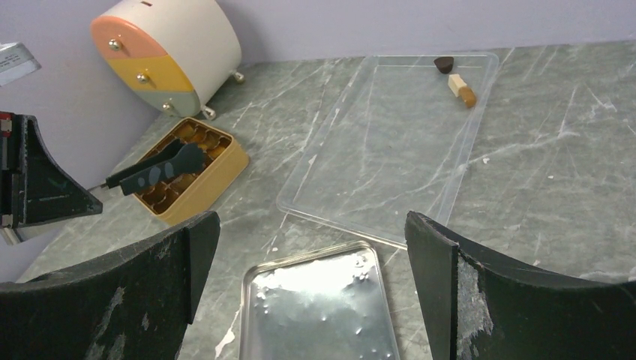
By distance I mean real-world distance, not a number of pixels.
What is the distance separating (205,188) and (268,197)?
0.108 m

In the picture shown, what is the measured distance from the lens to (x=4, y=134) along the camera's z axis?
270 millimetres

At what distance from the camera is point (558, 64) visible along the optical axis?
49.9cm

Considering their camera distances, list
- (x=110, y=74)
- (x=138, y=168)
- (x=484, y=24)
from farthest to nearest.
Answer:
(x=110, y=74), (x=484, y=24), (x=138, y=168)

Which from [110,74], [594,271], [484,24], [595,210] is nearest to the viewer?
[594,271]

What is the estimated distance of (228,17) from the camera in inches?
29.03

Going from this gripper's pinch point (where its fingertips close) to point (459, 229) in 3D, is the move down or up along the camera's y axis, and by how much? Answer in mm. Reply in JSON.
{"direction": "down", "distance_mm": 43}

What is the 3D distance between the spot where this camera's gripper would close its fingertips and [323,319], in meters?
0.276

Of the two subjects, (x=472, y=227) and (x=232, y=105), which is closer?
(x=472, y=227)

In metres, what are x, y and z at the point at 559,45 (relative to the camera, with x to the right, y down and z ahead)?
(0.382, -0.216, 0.522)

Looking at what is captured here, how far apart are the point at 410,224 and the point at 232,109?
0.657 metres

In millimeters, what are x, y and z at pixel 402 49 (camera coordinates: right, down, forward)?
(155, -256, 642)

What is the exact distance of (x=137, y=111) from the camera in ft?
2.606

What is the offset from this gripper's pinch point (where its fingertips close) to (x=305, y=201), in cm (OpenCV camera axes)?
(-2.2, 1.6, 35.1)

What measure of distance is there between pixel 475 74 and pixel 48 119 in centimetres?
81.3

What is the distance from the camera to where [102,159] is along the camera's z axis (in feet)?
2.424

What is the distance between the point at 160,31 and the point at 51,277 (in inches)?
24.35

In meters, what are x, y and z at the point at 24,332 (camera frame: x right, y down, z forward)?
(-0.051, 0.026, 0.055)

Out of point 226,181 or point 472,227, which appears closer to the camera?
point 472,227

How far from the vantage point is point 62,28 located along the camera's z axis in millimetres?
645

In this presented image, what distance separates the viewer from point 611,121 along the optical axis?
413 millimetres

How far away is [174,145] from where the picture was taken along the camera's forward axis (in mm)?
463

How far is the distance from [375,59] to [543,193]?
1.345 ft

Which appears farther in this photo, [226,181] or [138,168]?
[226,181]

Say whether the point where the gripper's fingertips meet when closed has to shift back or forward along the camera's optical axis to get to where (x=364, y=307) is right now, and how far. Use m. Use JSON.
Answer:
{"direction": "forward", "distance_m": 0.225}

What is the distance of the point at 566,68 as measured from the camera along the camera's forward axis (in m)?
0.488

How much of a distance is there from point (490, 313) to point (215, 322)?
16.80 inches
